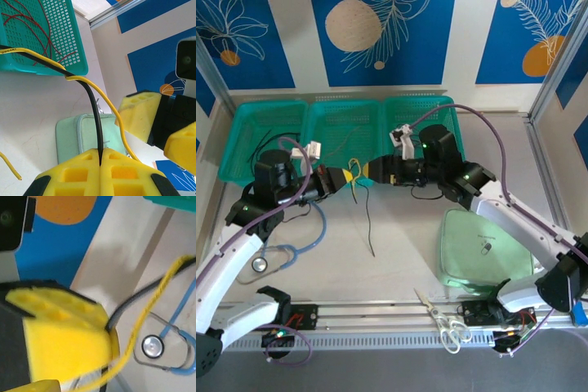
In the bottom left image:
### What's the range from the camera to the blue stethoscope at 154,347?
about 21.5 in

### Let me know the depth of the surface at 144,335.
about 23.8 in

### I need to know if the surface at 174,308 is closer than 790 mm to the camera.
yep

